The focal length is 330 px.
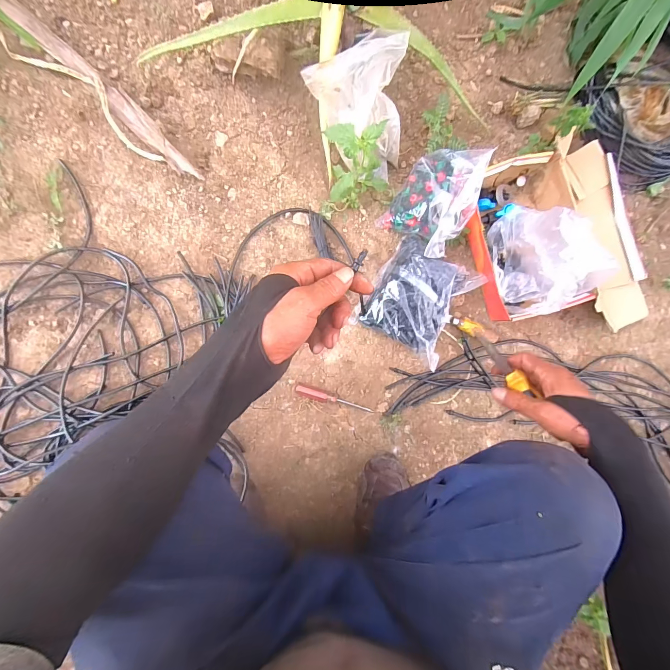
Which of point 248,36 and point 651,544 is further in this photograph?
point 248,36

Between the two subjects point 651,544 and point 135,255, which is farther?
point 135,255

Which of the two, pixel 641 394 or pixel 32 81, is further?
pixel 641 394

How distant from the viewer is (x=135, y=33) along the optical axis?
2.005 ft

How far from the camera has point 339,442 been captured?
2.130ft

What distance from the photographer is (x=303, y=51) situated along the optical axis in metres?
0.662

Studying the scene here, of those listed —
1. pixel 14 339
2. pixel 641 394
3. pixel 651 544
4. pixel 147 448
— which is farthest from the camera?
pixel 641 394

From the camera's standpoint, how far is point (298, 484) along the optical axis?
0.632 metres

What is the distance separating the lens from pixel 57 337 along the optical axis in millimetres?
564

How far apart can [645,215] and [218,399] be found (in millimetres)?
1020

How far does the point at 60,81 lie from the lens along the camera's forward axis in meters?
0.583

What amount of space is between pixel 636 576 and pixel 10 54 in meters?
1.121

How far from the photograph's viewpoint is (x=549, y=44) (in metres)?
0.742

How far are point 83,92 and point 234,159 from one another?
27.4 centimetres

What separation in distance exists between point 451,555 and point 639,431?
72.4 centimetres

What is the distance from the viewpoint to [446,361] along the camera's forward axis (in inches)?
27.17

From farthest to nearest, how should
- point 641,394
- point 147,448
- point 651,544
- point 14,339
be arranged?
point 641,394, point 14,339, point 651,544, point 147,448

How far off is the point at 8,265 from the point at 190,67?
1.566 ft

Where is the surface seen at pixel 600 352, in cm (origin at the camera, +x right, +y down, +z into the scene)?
(59.6, 4.0, 74.1)

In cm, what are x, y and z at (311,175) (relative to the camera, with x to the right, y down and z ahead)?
(-4.7, -32.3, 66.7)

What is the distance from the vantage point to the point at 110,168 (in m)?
0.590

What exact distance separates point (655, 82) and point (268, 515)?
1.263 metres

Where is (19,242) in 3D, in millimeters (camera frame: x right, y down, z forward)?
(-532, -157, 558)
